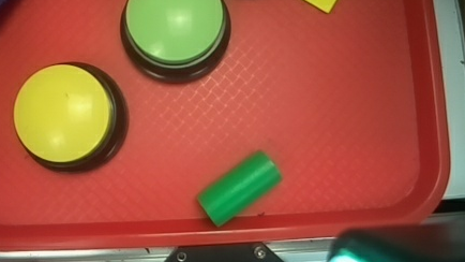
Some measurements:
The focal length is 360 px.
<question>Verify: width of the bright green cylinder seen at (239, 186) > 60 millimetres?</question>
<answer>no</answer>
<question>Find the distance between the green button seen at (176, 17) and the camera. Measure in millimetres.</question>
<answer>251 millimetres</answer>
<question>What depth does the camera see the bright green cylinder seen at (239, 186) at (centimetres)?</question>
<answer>25.6 centimetres</answer>
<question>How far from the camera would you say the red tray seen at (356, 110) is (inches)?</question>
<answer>11.3 inches</answer>
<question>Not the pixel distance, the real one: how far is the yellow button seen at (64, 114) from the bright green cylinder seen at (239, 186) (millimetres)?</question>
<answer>133 millimetres</answer>
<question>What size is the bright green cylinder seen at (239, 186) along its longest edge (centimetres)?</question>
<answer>6.0 centimetres</answer>
